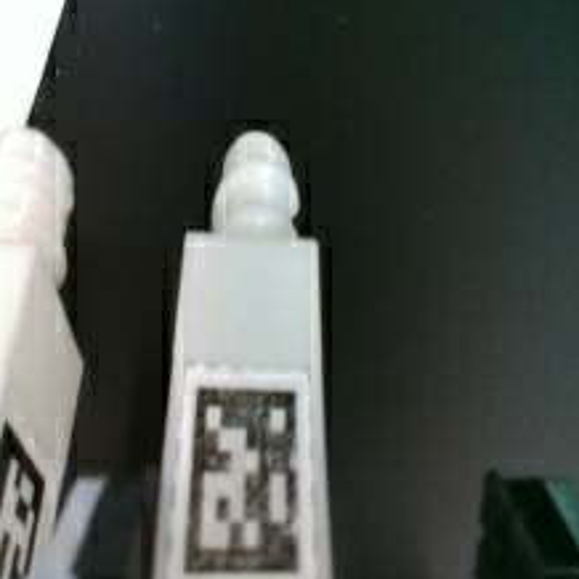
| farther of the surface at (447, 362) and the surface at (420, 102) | surface at (420, 102) |
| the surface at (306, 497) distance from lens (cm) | 7.6 |
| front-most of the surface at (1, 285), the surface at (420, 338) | surface at (1, 285) |
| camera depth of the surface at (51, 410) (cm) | 9.7 |
